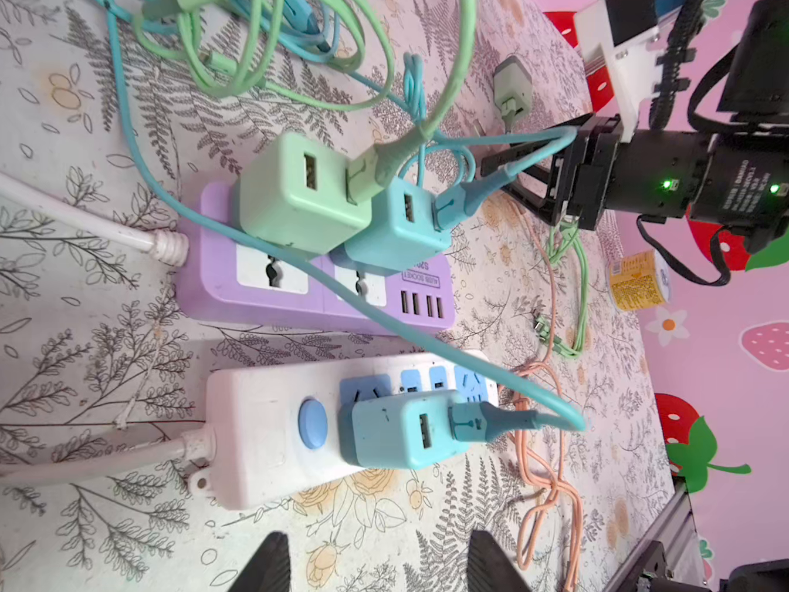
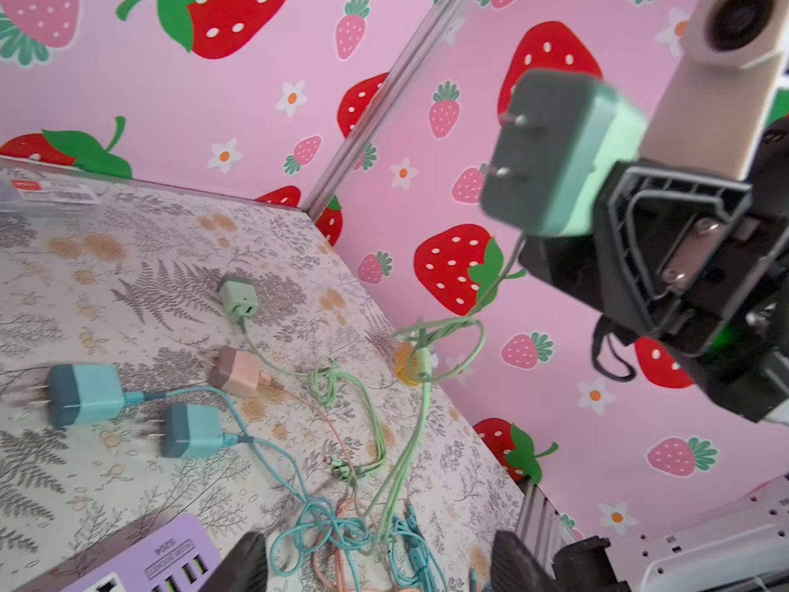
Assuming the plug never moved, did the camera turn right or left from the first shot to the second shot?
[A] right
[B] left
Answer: B
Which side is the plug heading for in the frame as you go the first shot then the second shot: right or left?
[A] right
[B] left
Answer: A
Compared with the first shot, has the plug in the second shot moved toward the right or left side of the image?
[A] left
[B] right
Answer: B
